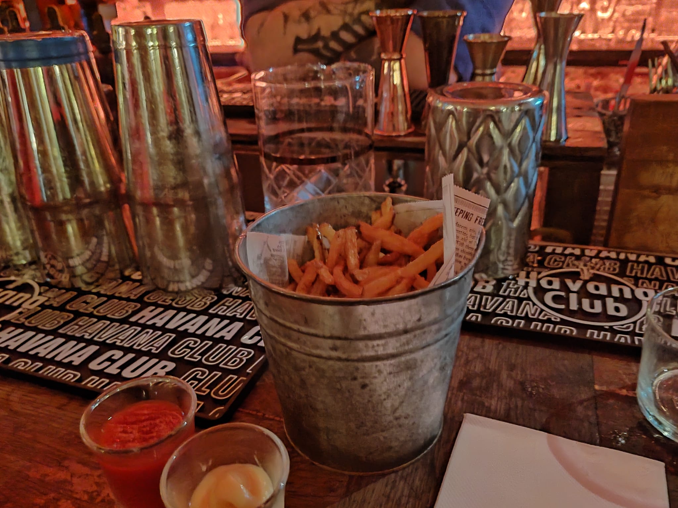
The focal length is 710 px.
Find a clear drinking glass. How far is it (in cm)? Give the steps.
Position in the image: (314, 130)
Edge pixels: (302, 199), (325, 66)
Size in the image = √((325 − 302)² + (199 − 66)²) = 135 px
Actual size ≈ 10.2 cm
Depth = focal length × actual size ÷ size in the image = 710 × 10.2 ÷ 135 = 53.6 cm
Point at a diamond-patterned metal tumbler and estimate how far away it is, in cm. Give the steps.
Position in the image: (489, 159)
Edge pixels: (474, 82), (510, 274)
Size in the image = √((510 − 474)² + (274 − 82)²) = 195 px
Actual size ≈ 13.8 cm
Depth = focal length × actual size ÷ size in the image = 710 × 13.8 ÷ 195 = 50.2 cm
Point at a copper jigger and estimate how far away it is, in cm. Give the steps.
Position in the image: (556, 70)
Edge pixels: (555, 141), (557, 13)
Size in the image = √((557 − 555)² + (141 − 13)²) = 128 px
Actual size ≈ 10.4 cm
Depth = focal length × actual size ÷ size in the image = 710 × 10.4 ÷ 128 = 57.7 cm
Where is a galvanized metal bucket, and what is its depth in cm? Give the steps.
Position in the image: (358, 353)
Edge pixels: (307, 202), (397, 467)
Size in the image = √((397 − 307)² + (467 − 202)²) = 280 px
Actual size ≈ 13.7 cm
Depth = focal length × actual size ÷ size in the image = 710 × 13.7 ÷ 280 = 34.7 cm
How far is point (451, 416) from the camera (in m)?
0.392
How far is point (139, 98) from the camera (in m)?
0.458
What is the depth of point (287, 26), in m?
0.739
